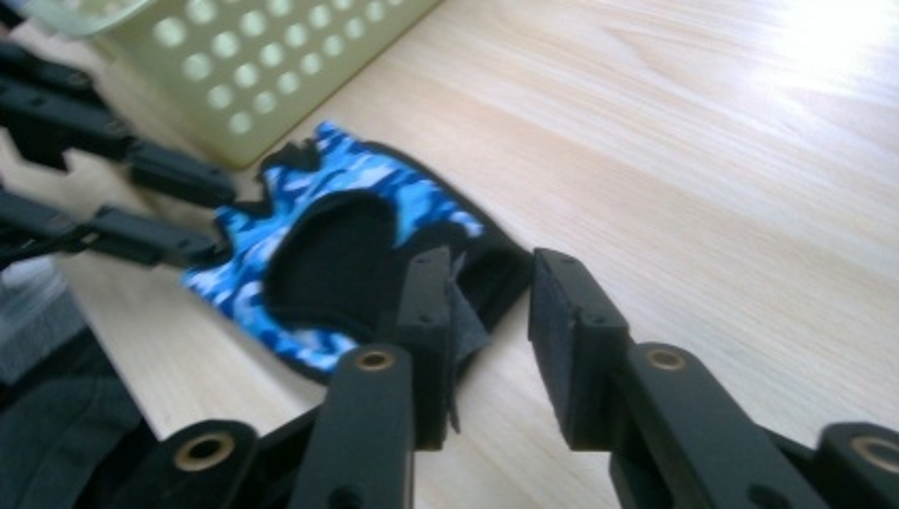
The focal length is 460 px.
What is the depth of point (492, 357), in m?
0.155
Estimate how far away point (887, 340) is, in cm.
13.2
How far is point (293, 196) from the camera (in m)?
0.186
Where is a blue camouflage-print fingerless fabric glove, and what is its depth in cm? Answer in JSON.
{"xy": [357, 211], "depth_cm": 17.5}
